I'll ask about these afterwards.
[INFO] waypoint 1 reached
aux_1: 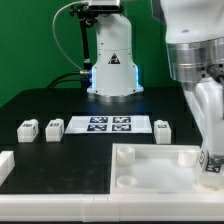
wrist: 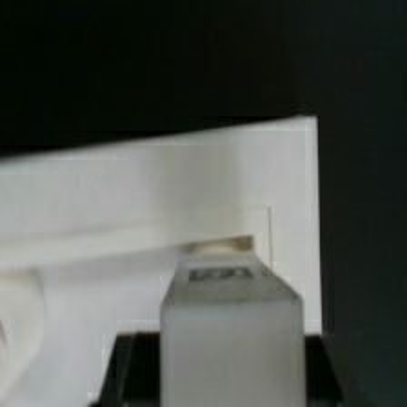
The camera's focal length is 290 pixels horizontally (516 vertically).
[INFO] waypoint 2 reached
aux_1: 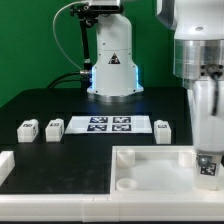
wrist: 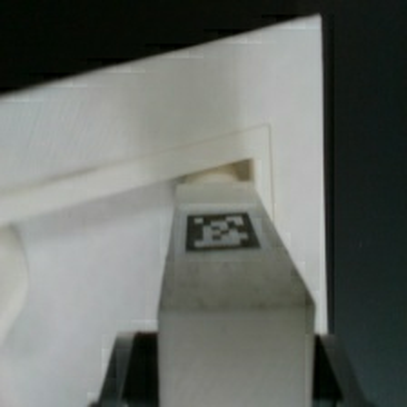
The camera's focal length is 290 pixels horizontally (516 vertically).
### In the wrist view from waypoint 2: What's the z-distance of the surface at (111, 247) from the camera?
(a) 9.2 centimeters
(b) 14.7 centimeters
(b) 14.7 centimeters

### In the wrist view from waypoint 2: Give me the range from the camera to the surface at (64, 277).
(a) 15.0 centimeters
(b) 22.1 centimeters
(a) 15.0 centimeters

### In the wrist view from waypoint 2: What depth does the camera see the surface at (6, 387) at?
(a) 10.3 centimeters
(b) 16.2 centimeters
(b) 16.2 centimeters

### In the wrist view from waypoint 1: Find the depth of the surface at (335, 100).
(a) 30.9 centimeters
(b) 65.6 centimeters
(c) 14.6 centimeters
(c) 14.6 centimeters

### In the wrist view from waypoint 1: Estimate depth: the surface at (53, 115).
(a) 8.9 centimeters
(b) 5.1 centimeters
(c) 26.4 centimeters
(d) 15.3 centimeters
(d) 15.3 centimeters

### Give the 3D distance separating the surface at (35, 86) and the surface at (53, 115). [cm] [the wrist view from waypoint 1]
1.2 centimeters

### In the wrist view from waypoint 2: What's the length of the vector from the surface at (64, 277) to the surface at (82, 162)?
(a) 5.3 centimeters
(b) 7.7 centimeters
(a) 5.3 centimeters

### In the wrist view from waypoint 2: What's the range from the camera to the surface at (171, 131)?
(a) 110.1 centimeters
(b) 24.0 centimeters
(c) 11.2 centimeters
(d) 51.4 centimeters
(c) 11.2 centimeters

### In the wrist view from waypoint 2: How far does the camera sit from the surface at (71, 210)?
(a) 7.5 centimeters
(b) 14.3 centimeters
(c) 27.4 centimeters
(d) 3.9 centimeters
(b) 14.3 centimeters

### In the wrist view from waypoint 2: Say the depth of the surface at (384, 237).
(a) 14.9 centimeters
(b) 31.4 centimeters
(a) 14.9 centimeters

